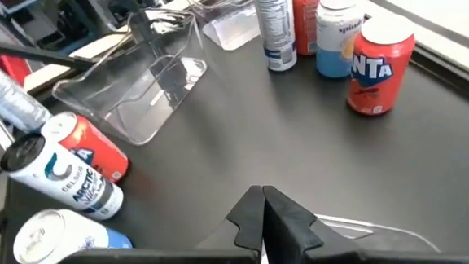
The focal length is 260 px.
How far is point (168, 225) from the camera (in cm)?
37.4
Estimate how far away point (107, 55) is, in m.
0.640
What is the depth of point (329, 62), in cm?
41.8
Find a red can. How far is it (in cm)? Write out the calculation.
Position in the image: (385, 40)
Edge pixels: (354, 55), (404, 72)
Apparent size = √((404 - 354)² + (72 - 55)²) = 53 px
Physical size ≈ 6.4 cm
Depth = focal length × physical size / apparent size = 260 × 6.4 / 53 = 31.4 cm
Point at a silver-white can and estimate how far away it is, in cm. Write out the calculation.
Position in the image: (39, 163)
Edge pixels: (53, 197), (74, 155)
Apparent size = √((74 - 53)² + (197 - 155)²) = 47 px
Physical size ≈ 5.5 cm
Depth = focal length × physical size / apparent size = 260 × 5.5 / 47 = 30.4 cm
